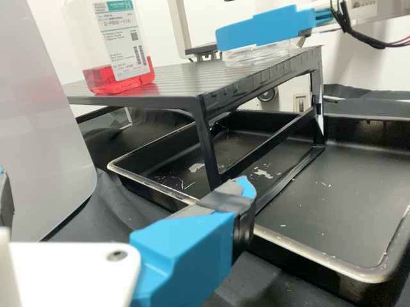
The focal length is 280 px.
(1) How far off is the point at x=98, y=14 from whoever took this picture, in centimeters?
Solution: About 33.1 cm.
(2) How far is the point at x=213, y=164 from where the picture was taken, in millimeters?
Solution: About 269 mm.
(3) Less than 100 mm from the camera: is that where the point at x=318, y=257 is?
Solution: Nope.
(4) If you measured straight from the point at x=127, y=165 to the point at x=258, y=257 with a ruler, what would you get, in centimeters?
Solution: About 27.2 cm.
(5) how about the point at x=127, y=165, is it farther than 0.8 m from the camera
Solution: Nope.
